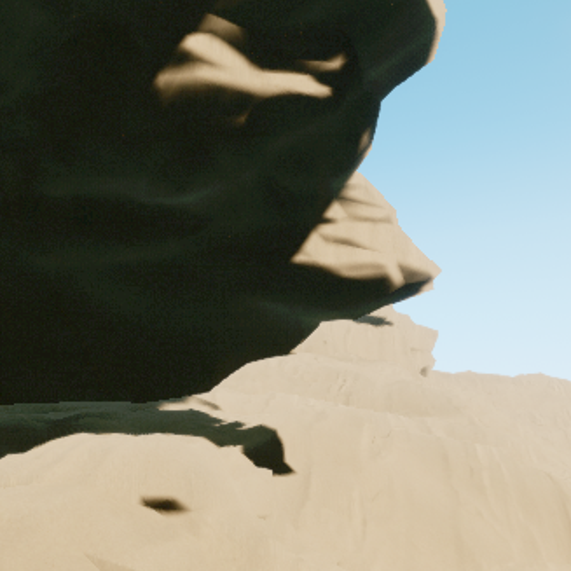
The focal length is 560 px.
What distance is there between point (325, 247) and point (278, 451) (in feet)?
14.4

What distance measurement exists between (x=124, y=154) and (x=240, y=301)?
382 centimetres

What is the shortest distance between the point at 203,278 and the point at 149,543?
18.0ft

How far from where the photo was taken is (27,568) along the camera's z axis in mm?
4816

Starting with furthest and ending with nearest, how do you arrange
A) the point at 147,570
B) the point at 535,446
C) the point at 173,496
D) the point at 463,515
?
the point at 535,446 → the point at 463,515 → the point at 173,496 → the point at 147,570

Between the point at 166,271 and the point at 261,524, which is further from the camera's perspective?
the point at 166,271

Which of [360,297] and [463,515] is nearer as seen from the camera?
[360,297]

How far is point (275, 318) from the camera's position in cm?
1169

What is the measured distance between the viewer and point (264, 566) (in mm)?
6846

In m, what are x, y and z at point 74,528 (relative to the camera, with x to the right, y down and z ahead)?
(-2.13, 2.40, 5.61)

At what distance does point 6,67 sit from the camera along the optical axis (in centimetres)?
797

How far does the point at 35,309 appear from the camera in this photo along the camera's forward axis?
1034 centimetres

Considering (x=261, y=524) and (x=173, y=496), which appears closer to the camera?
(x=173, y=496)

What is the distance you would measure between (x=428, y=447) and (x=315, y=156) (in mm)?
9414

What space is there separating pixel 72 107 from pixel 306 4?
3921 mm

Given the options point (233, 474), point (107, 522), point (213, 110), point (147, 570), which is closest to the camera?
point (147, 570)

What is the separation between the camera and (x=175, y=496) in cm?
686

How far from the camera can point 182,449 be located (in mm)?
7618

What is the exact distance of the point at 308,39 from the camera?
849 cm

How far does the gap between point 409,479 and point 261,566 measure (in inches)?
296

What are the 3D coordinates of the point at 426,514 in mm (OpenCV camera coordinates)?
(2941, 4812, 12681)

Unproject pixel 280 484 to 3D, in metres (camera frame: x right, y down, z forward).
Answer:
(-0.16, 3.73, 10.99)

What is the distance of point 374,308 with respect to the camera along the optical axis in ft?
37.4
